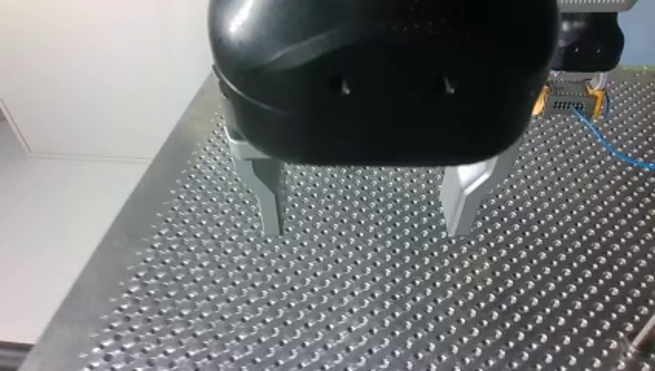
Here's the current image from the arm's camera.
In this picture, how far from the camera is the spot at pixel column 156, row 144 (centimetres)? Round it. 169 centimetres.
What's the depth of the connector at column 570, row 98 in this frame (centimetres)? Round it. 47 centimetres.
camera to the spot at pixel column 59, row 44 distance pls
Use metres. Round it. 1.46 metres.
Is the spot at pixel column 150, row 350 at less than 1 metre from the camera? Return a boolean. True
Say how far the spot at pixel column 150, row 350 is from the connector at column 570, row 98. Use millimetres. 468 millimetres.
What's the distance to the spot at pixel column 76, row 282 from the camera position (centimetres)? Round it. 48 centimetres.
